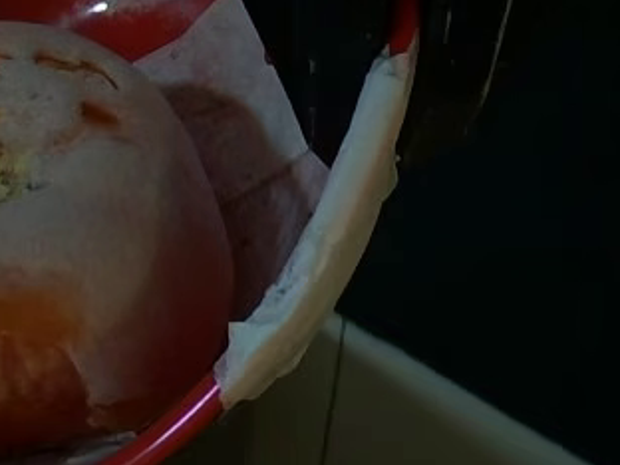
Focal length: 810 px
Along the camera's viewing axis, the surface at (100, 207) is 0.095 metres out.
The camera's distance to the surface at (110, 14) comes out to 0.144 metres.
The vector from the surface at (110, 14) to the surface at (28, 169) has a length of 0.056 metres.
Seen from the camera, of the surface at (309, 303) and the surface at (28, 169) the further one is the surface at (28, 169).
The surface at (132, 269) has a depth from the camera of 0.095 metres.
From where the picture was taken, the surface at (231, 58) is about 0.136 metres away.
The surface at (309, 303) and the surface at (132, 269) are 0.028 metres apart.
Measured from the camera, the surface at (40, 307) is 0.091 metres away.
